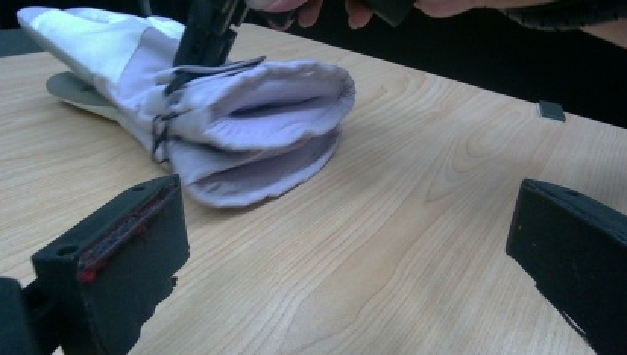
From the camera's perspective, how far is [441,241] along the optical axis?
18.1cm

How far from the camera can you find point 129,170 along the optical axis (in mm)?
216

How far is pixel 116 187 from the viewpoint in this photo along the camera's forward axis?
20.1cm

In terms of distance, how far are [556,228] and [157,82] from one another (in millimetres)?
208

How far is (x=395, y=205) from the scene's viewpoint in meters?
0.204

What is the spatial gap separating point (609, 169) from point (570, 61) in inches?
6.38

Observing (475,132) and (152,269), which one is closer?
(152,269)

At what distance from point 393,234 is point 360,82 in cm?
24.0

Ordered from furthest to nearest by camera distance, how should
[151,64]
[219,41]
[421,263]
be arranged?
[151,64]
[219,41]
[421,263]

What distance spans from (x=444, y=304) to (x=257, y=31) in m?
0.527

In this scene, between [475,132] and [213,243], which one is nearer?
[213,243]

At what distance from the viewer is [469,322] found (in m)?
0.142

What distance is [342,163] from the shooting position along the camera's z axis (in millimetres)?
239

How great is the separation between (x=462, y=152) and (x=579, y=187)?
81 mm

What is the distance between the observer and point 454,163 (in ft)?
0.815

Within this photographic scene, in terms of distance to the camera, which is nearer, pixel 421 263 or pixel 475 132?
pixel 421 263

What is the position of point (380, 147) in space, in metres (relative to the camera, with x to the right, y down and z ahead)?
(0.053, -0.023, 0.260)

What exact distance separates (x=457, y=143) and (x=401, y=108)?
2.89 inches

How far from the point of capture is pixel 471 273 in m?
0.164

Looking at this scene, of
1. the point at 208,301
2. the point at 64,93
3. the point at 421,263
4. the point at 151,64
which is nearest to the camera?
the point at 208,301

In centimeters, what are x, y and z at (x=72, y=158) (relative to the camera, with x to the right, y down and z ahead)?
(-16.3, -1.3, 22.2)

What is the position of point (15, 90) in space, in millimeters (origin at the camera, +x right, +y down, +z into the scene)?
(-277, -81, 307)

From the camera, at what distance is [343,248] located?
17.3cm
